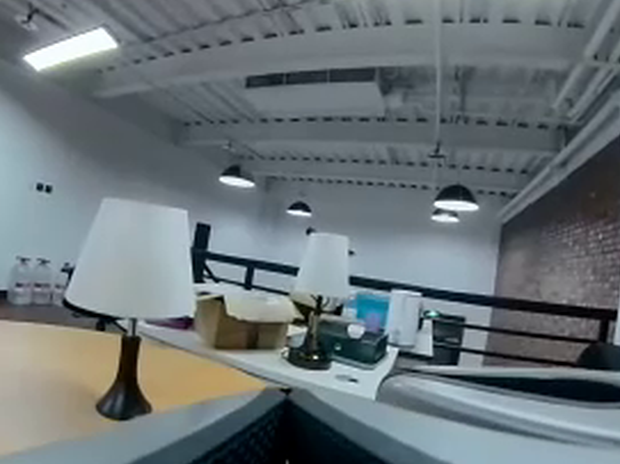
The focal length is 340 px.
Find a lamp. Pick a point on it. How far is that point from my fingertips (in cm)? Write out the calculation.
Where the fingertips would meet: pixel (302, 376), depth ~ 11.0 cm
Lamp: pixel (133, 268), depth ~ 47.9 cm
Ahead = object depth - fingertip depth = 47.9 - 11.0 = 36.9 cm
Right of the fingertips ~ -21.9 cm
Down from the fingertips ~ 2.0 cm
Distance = sqrt(ahead**2 + right**2 + down**2) = sqrt(36.9**2 + (-21.9)**2 + 2.0**2) = 43.0 cm
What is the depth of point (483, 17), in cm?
218.5
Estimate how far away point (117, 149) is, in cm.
468.0
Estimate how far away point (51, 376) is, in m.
0.592
